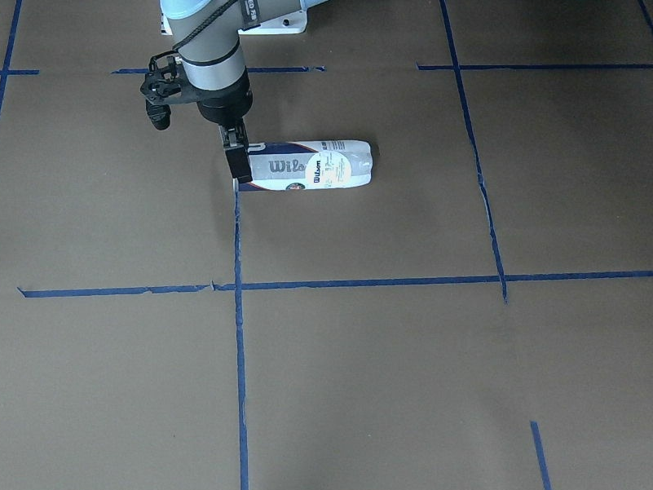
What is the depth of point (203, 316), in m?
0.811
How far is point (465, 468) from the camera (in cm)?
74.9
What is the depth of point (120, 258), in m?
0.842
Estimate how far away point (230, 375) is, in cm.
78.1
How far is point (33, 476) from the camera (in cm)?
71.9
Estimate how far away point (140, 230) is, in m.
0.861
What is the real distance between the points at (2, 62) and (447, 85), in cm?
78.4
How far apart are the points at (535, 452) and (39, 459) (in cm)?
65.3
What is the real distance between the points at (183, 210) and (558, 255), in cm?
59.0
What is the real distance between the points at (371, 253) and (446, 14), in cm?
51.3
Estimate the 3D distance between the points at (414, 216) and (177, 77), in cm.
42.4
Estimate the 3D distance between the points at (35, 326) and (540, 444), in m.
0.713
